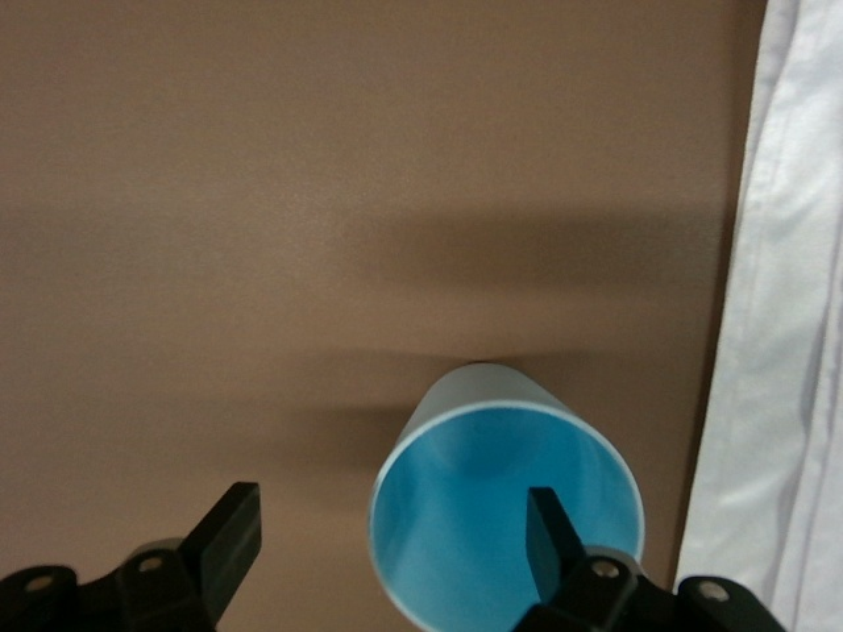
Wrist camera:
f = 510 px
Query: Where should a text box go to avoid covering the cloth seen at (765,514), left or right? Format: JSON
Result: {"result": "left"}
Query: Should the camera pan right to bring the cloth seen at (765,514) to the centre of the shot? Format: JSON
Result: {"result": "yes"}
